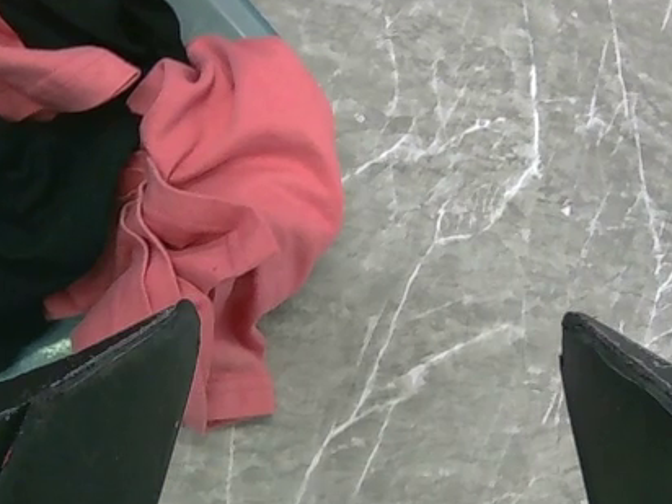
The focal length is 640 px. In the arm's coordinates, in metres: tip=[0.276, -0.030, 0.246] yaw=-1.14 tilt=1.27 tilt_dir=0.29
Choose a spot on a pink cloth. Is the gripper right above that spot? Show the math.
Pink cloth: at (232, 211)
Where the gripper would land: (222, 410)
Offset right in the image: about -0.019 m
Offset up in the image: about 0.075 m
Image right, in the arm's axes = (cos(yaw), sin(yaw)) = (cos(-1.14), sin(-1.14)) = (0.418, -0.909)
Image up, in the arm's axes = (-sin(yaw), cos(yaw)) = (0.909, 0.418)
Move = offset right * image right + offset up * image up = -0.019 * (0.418, -0.909) + 0.075 * (0.909, 0.418) = (0.060, 0.049) m
Goal = tip + move = (0.276, -0.030) + (0.060, 0.049) = (0.336, 0.019) m
Length of the move = sqrt(0.060^2 + 0.049^2) = 0.077 m
Lined up (within 0.02 m)? 0.077 >= 0.02, so no
